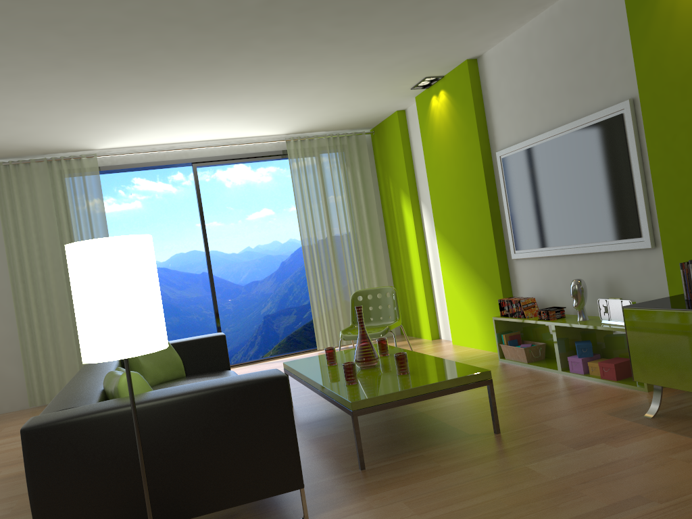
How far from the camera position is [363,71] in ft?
17.0

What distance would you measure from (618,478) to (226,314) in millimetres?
11264

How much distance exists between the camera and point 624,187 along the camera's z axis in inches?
152

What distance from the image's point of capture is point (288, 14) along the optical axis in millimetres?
3775

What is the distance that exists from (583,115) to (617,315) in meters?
1.40

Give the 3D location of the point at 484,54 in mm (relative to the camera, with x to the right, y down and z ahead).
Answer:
(1195, -1773, 5181)

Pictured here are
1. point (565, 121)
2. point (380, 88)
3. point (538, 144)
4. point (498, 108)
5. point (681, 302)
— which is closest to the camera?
point (681, 302)

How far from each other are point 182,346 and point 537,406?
2.60 metres

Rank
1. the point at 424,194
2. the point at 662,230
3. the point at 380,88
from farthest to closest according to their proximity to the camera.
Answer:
the point at 424,194 > the point at 380,88 > the point at 662,230

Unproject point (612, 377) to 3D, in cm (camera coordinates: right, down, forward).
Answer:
(173, 76, 388)

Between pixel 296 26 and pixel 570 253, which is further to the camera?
pixel 570 253

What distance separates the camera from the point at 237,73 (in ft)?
15.5

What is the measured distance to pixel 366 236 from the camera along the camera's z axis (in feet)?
24.4

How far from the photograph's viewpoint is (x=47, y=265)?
6.30 metres

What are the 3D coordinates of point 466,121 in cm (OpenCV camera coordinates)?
(109, -124, 542)

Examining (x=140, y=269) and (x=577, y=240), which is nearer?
(x=140, y=269)

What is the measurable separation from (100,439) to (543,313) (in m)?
3.32

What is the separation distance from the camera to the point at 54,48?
12.3ft

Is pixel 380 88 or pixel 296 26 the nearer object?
pixel 296 26

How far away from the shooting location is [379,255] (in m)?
7.46

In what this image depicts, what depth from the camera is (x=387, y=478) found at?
284 cm

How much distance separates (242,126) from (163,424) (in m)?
4.64

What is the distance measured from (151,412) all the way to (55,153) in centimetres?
502
